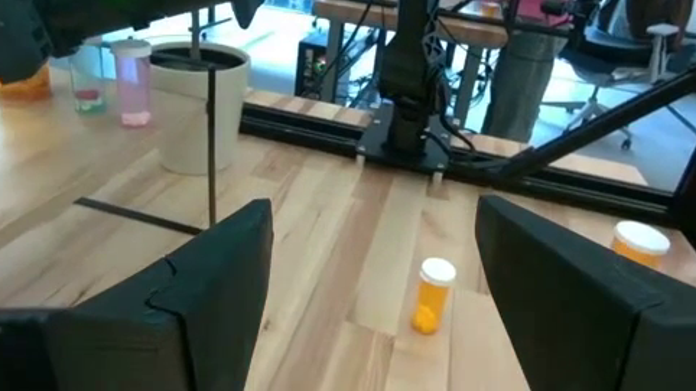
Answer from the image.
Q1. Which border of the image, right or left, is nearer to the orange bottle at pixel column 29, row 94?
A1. Left.

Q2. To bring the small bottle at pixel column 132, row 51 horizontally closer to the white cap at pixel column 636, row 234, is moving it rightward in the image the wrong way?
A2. No.

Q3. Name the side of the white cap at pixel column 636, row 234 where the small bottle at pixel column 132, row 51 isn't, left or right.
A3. Right.

